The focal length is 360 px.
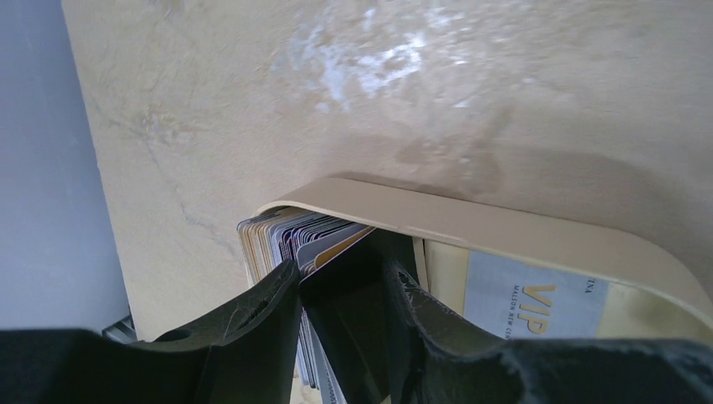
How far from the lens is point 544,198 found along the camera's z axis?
14.5 cm

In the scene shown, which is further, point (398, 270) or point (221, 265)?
point (221, 265)

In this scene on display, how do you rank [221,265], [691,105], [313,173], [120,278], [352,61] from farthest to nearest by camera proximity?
[120,278]
[221,265]
[313,173]
[352,61]
[691,105]

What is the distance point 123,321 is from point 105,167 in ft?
0.792

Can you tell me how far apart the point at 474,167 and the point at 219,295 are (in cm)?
22.6

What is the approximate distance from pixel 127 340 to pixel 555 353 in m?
0.513

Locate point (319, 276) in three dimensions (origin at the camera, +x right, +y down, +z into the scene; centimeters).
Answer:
(-1.4, 2.4, 12.4)

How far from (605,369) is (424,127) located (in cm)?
13.6

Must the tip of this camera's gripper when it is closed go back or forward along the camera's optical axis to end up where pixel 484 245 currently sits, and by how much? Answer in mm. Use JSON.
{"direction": "back", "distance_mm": 35}

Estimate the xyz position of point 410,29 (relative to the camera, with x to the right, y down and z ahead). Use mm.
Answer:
(20, -71, 146)

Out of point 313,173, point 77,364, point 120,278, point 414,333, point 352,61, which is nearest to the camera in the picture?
point 77,364

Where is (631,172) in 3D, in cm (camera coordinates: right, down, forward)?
(9.7, -1.2, 12.8)

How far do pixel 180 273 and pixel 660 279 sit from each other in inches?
12.40

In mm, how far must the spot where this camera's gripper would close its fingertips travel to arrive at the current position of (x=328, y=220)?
20

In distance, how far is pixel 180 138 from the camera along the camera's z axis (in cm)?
23.9

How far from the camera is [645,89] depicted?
4.64 inches

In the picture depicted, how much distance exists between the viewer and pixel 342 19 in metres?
0.158

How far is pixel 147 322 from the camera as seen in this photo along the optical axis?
374mm

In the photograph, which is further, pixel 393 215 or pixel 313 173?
pixel 313 173

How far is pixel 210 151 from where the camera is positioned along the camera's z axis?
22.9 centimetres

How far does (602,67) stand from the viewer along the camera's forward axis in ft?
0.397

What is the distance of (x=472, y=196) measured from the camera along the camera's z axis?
15.9 cm

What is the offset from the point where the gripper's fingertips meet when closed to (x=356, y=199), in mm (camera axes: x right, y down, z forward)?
(5, -27, 4)

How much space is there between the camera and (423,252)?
6.30 inches

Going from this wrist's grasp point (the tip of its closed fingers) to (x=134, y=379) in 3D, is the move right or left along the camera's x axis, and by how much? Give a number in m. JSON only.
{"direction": "left", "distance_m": 0.018}

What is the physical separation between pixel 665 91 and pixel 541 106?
0.119ft
